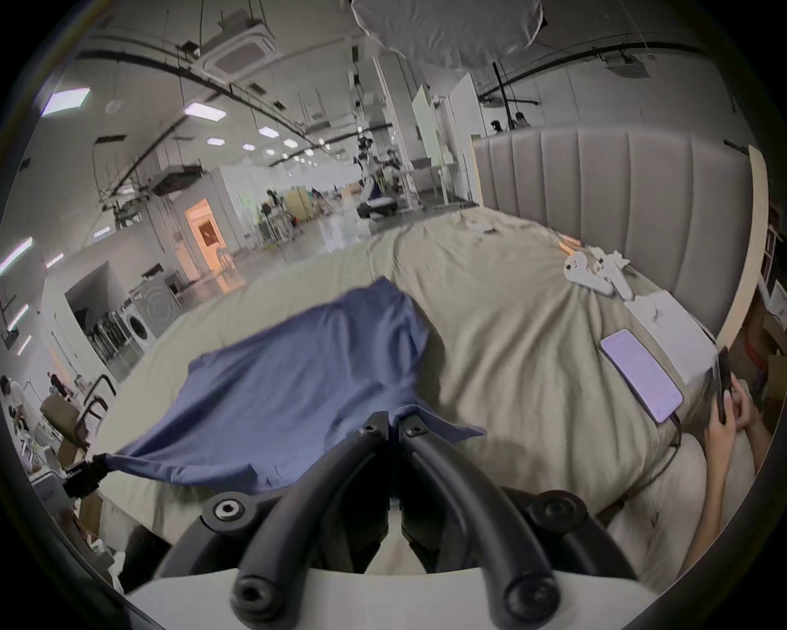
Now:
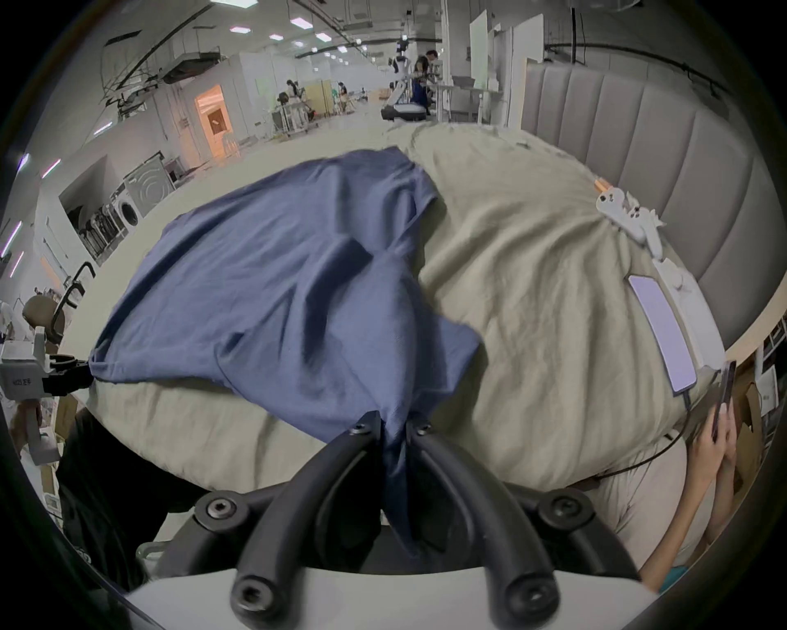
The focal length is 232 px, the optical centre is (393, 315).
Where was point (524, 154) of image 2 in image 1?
[492, 242]
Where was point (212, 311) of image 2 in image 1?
[276, 461]
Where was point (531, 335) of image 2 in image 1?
[519, 437]
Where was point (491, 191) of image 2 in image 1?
[472, 307]
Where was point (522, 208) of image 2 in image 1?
[500, 316]
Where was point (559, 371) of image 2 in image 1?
[544, 456]
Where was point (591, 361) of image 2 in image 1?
[570, 438]
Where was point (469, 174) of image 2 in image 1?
[451, 292]
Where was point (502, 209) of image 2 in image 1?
[484, 325]
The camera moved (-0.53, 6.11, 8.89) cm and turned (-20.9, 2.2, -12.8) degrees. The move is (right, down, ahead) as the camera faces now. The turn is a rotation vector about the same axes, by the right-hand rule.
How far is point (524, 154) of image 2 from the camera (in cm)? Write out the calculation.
In image 1: (492, 242)
Lens distortion: too large to triangulate
Depth: about 46.3 cm
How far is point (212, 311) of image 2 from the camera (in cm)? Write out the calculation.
In image 1: (276, 461)
Lens distortion: too large to triangulate
Depth: about 19.8 cm
